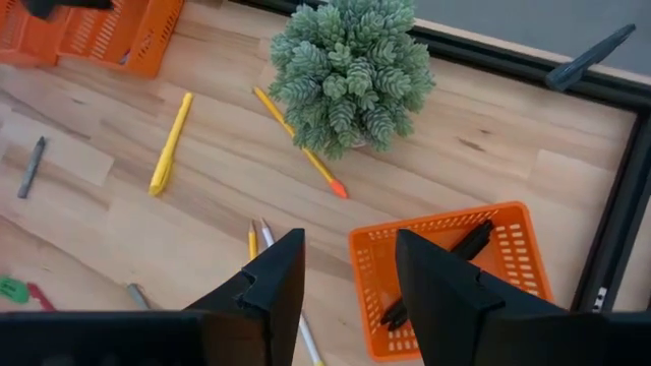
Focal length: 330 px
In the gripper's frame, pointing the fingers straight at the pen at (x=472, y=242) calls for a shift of 13.4 cm to the right and 10.9 cm down.
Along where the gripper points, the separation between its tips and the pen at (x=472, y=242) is 18.4 cm.
